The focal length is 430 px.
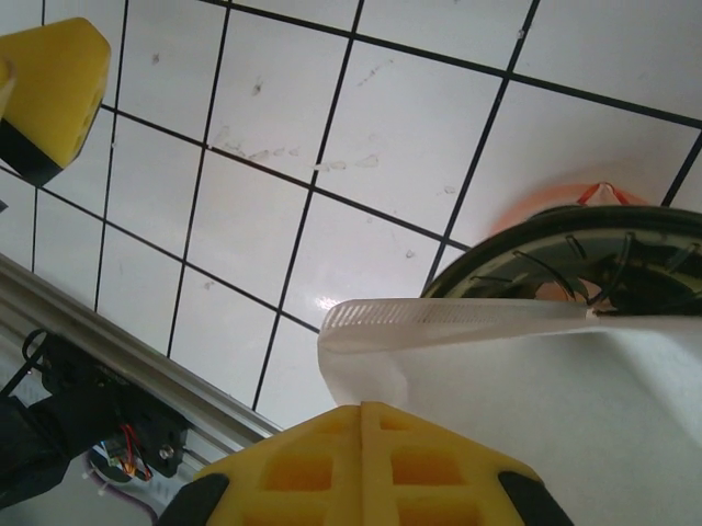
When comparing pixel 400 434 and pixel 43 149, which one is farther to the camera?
pixel 43 149

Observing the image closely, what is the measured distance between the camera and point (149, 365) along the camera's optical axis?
1.349 feet

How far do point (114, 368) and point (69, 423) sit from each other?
6.4cm

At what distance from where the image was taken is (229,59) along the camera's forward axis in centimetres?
31.1

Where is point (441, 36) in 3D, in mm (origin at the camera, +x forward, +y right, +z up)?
(250, 53, 134)

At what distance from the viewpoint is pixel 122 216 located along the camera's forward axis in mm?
389

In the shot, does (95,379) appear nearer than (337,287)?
No

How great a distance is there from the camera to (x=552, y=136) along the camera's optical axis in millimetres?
237

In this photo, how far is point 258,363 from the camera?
0.357 metres

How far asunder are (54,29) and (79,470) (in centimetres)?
50.5

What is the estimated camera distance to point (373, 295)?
0.302 meters

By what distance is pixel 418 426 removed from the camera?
0.253 ft

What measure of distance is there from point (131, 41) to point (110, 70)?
0.033m

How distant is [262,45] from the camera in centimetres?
29.8

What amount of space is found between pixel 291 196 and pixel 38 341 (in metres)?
0.376

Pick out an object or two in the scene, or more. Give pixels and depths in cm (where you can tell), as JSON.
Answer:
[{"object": "desk", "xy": [273, 141], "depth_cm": 31.0}, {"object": "dark dripper", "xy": [548, 270]}, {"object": "white coffee filter", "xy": [527, 373]}]

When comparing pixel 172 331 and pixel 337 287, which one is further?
pixel 172 331

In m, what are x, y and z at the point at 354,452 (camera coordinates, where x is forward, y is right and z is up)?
(0.069, 0.001, -0.029)
